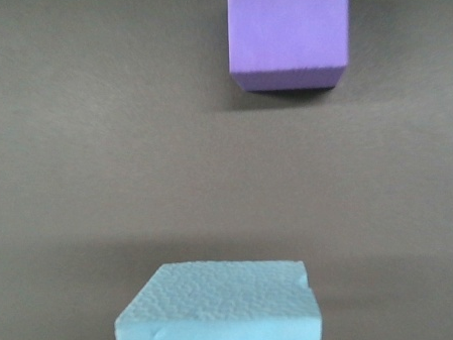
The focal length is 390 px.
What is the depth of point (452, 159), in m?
0.246
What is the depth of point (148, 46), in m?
0.259
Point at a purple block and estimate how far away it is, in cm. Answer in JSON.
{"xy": [289, 21], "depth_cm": 19.2}
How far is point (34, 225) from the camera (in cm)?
28.8
